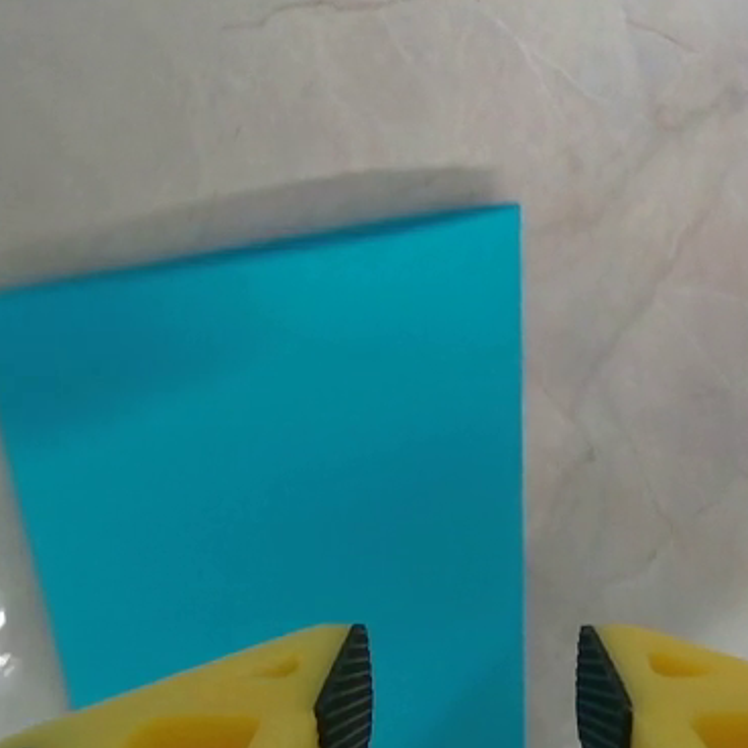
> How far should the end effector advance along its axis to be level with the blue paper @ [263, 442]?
around 4.6 centimetres
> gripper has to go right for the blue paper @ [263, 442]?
no
